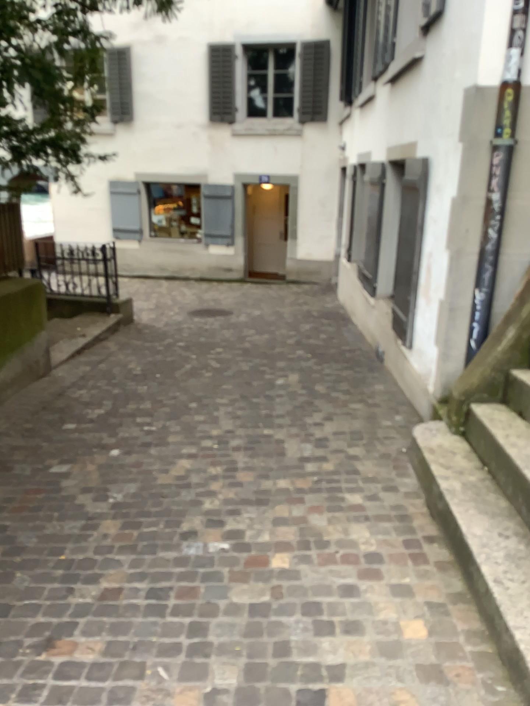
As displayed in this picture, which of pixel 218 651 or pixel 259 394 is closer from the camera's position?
pixel 218 651

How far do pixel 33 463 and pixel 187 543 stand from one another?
1429 millimetres

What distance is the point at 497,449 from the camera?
285 cm

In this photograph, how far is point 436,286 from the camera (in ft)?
13.1

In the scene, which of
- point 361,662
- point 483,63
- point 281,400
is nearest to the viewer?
point 361,662

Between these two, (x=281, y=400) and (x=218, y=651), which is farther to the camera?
(x=281, y=400)

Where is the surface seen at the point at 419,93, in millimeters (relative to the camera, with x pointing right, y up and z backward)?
(1261, 2039, -4719)

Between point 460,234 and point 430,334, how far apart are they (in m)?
0.73

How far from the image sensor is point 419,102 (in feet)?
15.5

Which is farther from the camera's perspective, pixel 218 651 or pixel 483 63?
pixel 483 63

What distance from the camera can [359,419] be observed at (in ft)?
13.8

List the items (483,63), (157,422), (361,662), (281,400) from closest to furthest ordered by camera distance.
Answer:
1. (361,662)
2. (483,63)
3. (157,422)
4. (281,400)

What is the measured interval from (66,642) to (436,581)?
144 cm

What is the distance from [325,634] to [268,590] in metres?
0.33

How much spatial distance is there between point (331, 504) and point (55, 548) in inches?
53.3

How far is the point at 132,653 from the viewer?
2.03 m

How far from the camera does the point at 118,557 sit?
8.52ft

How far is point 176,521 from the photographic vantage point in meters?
2.89

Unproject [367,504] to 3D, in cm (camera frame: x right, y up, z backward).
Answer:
(53, -82, -299)

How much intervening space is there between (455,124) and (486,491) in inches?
86.8

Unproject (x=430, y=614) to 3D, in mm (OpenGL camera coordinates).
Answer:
(626, -1013, -2186)

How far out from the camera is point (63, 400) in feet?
15.9

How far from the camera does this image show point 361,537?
2.70 m
